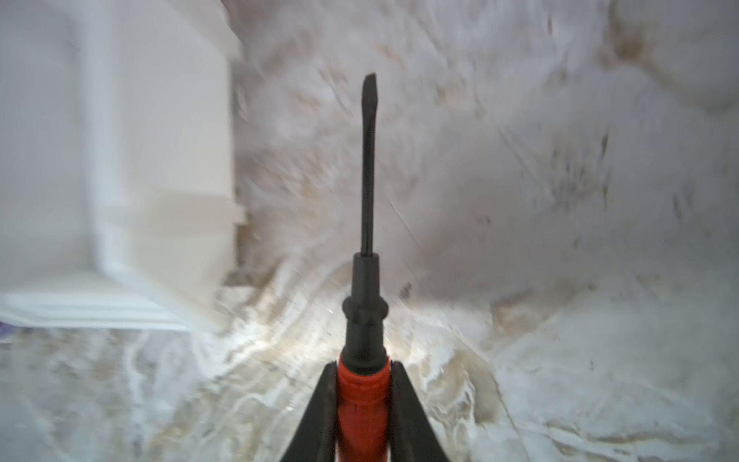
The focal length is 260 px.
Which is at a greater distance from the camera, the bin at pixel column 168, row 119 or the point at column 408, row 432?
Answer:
the bin at pixel column 168, row 119
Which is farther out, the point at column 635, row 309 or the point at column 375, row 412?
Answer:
the point at column 635, row 309
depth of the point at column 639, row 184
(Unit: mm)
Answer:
approx. 140mm
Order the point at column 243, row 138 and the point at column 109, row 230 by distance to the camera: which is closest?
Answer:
the point at column 109, row 230
